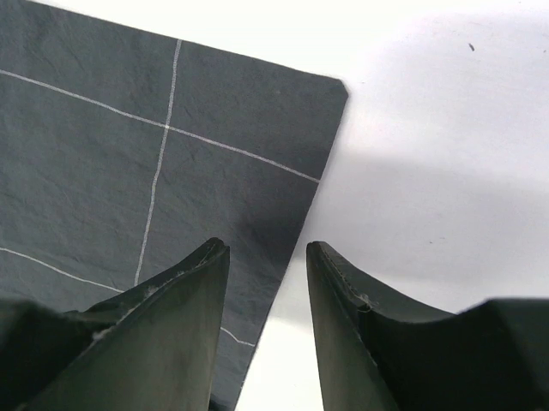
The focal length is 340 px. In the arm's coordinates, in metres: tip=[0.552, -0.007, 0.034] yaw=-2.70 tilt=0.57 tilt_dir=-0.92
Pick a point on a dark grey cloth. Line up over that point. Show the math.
Dark grey cloth: at (87, 81)
Where the gripper would land: (271, 232)
Offset right in the picture ≈ -0.085 m
Offset up in the picture ≈ 0.069 m
Picture right, in the arm's axes = (cos(yaw), sin(yaw)) = (cos(-2.70), sin(-2.70)) = (-0.904, -0.427)
Picture up, in the arm's axes = (-sin(yaw), cos(yaw)) = (0.427, -0.904)
Move = offset right · picture right + offset up · picture up = -0.085 · (-0.904, -0.427) + 0.069 · (0.427, -0.904) = (0.106, -0.026) m
New position = tip + move = (0.552, -0.007) + (0.106, -0.026) = (0.658, -0.033) m
Distance to move = √(0.106² + (-0.026)²) = 0.109 m
Lined up before the move (within 0.02 m)? 0.109 ≥ 0.02, so no
